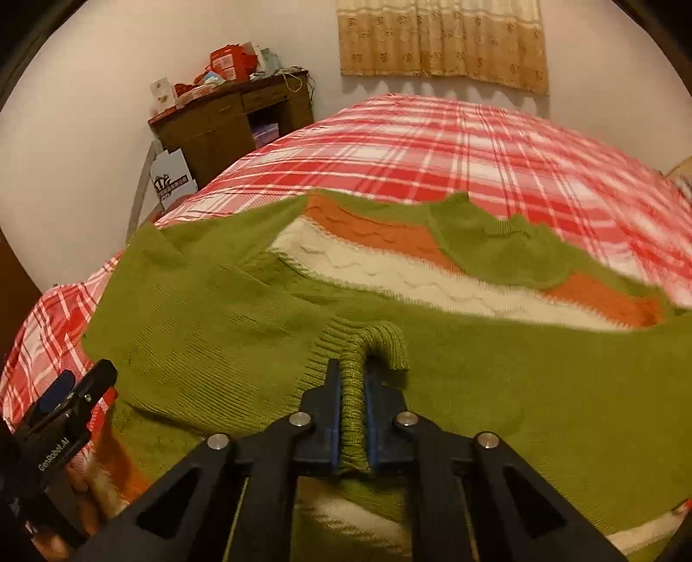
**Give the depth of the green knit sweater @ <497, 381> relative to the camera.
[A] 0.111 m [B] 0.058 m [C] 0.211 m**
[A] 0.111 m

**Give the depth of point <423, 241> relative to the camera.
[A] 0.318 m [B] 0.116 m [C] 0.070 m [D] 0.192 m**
[D] 0.192 m

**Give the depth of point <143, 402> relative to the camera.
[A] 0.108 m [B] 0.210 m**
[A] 0.108 m

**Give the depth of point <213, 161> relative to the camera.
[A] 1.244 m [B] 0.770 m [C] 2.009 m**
[A] 1.244 m

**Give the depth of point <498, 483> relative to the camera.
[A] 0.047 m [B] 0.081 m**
[A] 0.047 m

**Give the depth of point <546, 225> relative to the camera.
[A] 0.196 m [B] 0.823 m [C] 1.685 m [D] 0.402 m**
[A] 0.196 m

